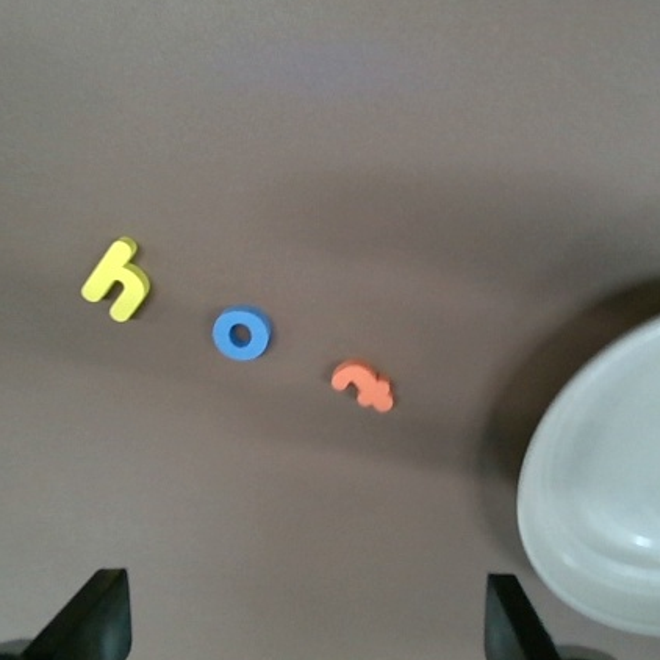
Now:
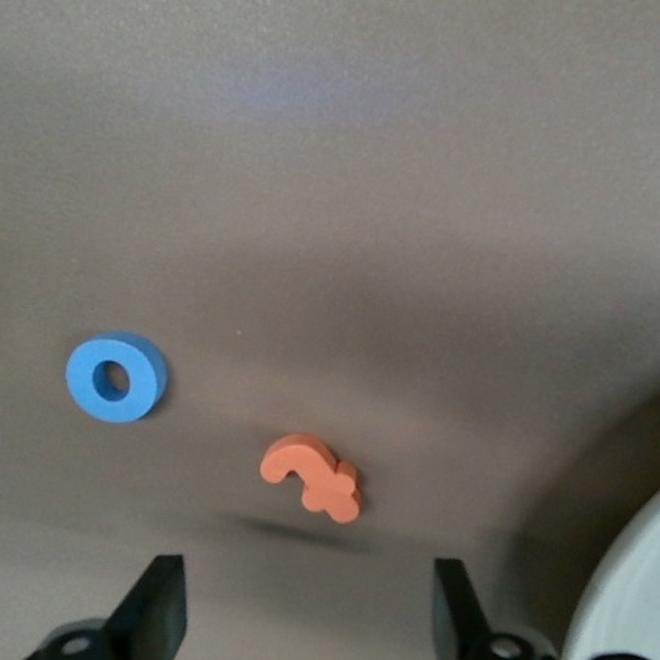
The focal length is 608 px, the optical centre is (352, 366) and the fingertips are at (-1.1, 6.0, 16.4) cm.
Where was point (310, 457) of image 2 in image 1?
[361, 372]
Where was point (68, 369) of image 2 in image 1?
[213, 331]
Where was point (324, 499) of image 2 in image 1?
[371, 398]
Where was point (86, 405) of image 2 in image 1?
[226, 352]
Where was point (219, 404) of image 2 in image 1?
[304, 344]
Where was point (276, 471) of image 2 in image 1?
[341, 383]
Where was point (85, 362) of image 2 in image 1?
[224, 326]
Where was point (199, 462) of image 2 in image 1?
[293, 380]
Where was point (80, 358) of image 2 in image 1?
[221, 324]
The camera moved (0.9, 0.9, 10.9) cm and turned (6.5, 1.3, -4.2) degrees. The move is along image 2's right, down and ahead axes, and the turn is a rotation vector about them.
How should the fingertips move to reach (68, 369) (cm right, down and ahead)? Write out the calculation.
Same point in image 1: (213, 331)
Lens distortion: small
Corrected for the turn = (213, 331) rotated by (-6.5, -1.3, 4.2) degrees = (199, 389)
Parallax in x = 199 - 68 = 131 px
Pixels from centre = 199 - 352 = -153 px
Depth = (focal length · move right - pixels from centre · move ahead) / parallax = (608 · 0.9 - (-153) · 10.9) / 131 = (547.2 - (-1667.7)) / 131 = 2214.9 / 131 = 16.9 cm
Right of the camera = (x - centre x) · depth / focal length = (68 - 352) · 16.9 / 608 = -7.9 cm
Down from the camera = (y - centre y) · depth / focal length = (369 - 366) · 16.9 / 608 = 0.1 cm
Offset = (right, down, depth) - fingertips = (-7.9, 0.1, 16.9) - (-1.1, 6.0, 16.4) = (-6.8, -5.9, 0.5) cm
Between the fingers? no
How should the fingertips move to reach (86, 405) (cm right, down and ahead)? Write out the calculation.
Same point in image 1: (226, 352)
Lens distortion: small
Corrected for the turn = (226, 352) rotated by (-6.5, -1.3, 4.2) degrees = (210, 411)
Parallax in x = 210 - 86 = 124 px
Pixels from centre = 210 - 352 = -142 px
Depth = (focal length · move right - pixels from centre · move ahead) / parallax = (608 · 0.9 - (-142) · 10.9) / 124 = (547.2 - (-1547.8)) / 124 = 2095 / 124 = 16.9 cm
Right of the camera = (x - centre x) · depth / focal length = (86 - 352) · 16.9 / 608 = -7.4 cm
Down from the camera = (y - centre y) · depth / focal length = (405 - 366) · 16.9 / 608 = 1.1 cm
Offset = (right, down, depth) - fingertips = (-7.4, 1.1, 16.9) - (-1.1, 6.0, 16.4) = (-6.3, -4.9, 0.5) cm
Between the fingers? no
